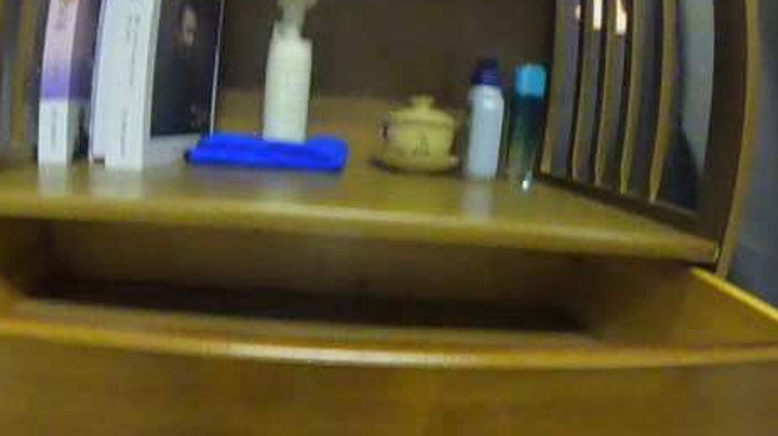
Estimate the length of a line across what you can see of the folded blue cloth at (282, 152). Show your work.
Real span ≈ 14.3 cm
Edges: (188, 149), (347, 155)
Apparent span = √((347 − 188)² + (155 − 149)²) = 159 px
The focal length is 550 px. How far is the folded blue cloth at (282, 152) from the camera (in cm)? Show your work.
Distance from the camera = focal length × real span ÷ apparent span = 550 × 14.3 ÷ 159 = 49.5 cm
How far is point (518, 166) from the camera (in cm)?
54.2
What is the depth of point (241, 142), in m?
0.48
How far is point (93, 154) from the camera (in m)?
0.46
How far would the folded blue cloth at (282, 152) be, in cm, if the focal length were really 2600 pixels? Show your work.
Distance from the camera = focal length × real span ÷ apparent span = 2600 × 14.3 ÷ 159 = 233.8 cm
